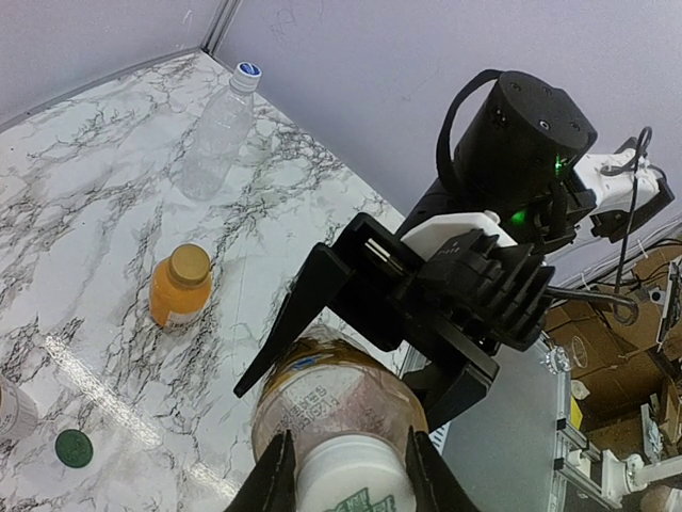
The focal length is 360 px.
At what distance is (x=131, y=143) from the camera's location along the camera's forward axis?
0.463 metres

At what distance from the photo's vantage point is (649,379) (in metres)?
2.063

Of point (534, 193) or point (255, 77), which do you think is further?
point (255, 77)

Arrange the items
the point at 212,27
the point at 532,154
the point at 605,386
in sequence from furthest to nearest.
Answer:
the point at 605,386
the point at 212,27
the point at 532,154

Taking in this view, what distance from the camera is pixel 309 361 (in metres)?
0.129

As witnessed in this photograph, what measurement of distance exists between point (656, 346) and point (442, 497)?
2.939 m

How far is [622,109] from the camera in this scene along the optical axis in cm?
48.4

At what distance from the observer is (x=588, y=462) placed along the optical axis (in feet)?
2.415

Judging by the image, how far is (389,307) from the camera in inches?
6.63

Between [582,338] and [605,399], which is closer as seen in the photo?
[582,338]

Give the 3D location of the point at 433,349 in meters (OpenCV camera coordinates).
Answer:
(0.041, 0.041, 0.167)

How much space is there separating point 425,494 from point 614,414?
343.4cm

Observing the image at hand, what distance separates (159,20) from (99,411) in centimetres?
65.8

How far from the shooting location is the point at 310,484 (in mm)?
76

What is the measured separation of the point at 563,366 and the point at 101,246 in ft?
3.317

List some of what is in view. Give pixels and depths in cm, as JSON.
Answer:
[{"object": "green cap", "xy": [74, 448], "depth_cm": 25.0}]

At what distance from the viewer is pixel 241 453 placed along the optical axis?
1.160 feet

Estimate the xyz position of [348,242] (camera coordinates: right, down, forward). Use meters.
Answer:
(0.001, -0.010, 0.175)
